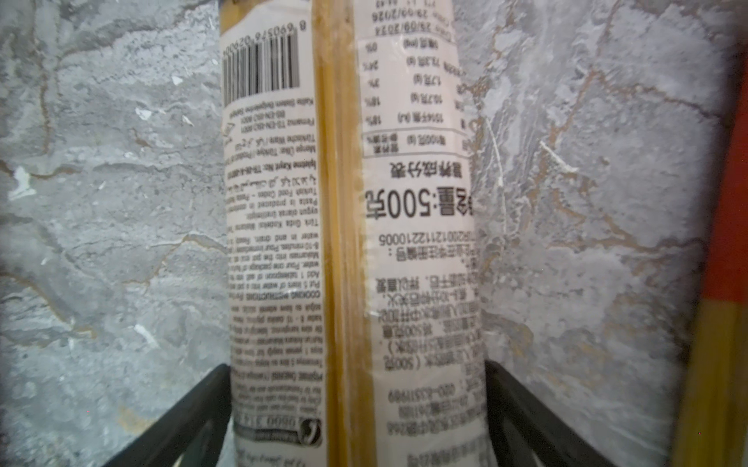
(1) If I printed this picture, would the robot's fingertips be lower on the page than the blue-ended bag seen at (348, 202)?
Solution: Yes
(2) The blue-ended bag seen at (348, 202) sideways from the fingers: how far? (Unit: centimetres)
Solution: Left by 0.1 centimeters
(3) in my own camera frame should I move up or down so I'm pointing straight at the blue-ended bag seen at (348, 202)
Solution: Up
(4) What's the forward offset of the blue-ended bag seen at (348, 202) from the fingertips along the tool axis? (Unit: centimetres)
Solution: 0.7 centimeters
